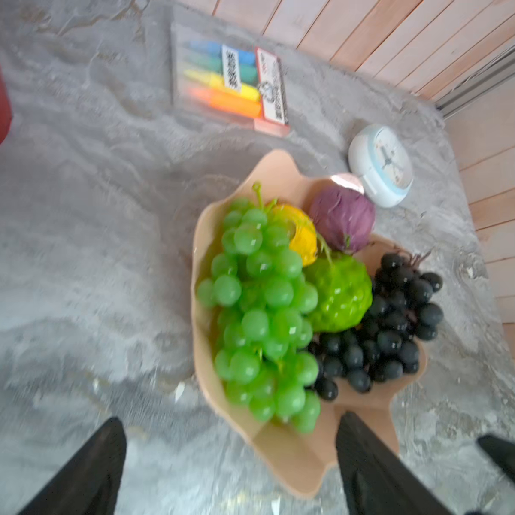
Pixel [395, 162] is 0.030m above the tabletop.
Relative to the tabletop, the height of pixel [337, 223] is 0.075m.
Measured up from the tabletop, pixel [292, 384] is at 0.084m.
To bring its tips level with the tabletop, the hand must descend 0.145m.
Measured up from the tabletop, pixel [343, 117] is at 0.000m.
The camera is 0.237m above the tabletop.
